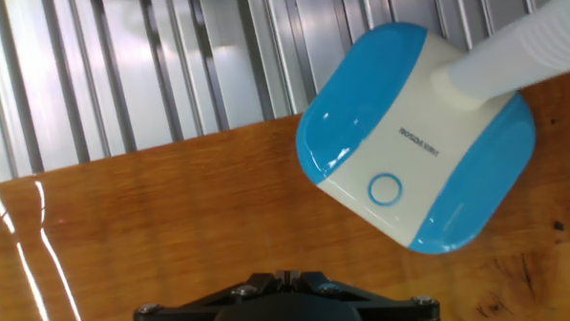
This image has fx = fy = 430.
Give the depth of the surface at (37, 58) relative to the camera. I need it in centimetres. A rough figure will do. 35 cm, roughly.
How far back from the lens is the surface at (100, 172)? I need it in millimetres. It's roughly 348 mm from the lens.
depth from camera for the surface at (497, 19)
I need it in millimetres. 353 mm from the camera.
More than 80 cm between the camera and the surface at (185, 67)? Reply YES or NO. NO.
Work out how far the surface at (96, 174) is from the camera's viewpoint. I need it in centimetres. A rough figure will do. 35 cm.
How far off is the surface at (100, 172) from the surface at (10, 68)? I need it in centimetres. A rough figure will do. They're about 11 cm apart.
